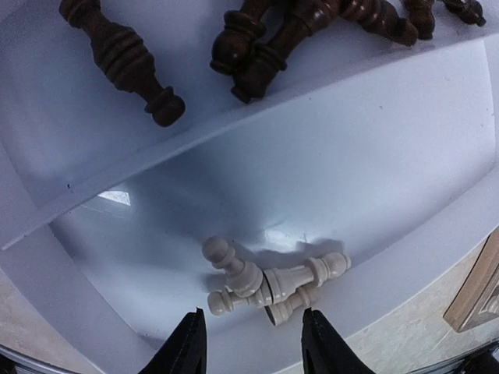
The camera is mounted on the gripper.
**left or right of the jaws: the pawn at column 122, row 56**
left

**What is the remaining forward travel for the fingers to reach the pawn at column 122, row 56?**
around 0.7 in

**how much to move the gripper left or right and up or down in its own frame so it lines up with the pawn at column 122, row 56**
1.6 in to the left; 3.6 in up

